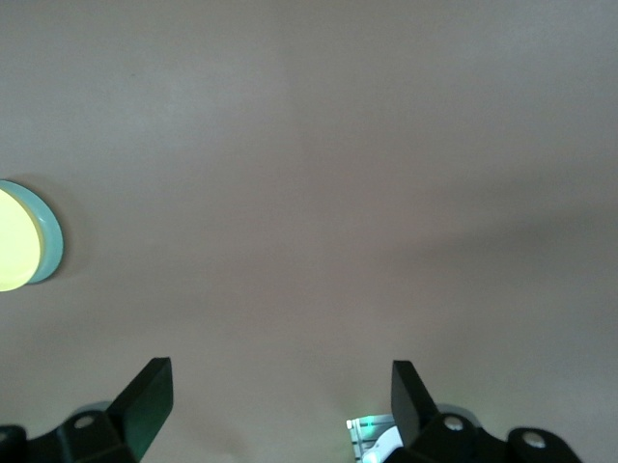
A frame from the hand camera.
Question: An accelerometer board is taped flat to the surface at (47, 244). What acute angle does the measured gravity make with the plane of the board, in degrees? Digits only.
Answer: 13

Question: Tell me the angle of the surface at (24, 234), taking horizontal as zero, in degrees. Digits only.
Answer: 7

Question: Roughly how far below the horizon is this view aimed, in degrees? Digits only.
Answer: 73

